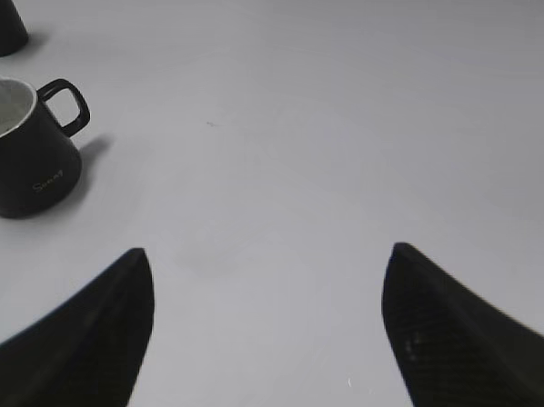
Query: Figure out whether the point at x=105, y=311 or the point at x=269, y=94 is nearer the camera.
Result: The point at x=105, y=311
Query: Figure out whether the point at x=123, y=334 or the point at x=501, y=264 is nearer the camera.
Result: The point at x=123, y=334
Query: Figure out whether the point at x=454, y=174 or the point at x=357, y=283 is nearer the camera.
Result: The point at x=357, y=283
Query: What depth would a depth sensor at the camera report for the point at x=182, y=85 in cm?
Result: 50 centimetres
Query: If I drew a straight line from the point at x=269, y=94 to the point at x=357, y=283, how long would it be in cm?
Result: 24 centimetres
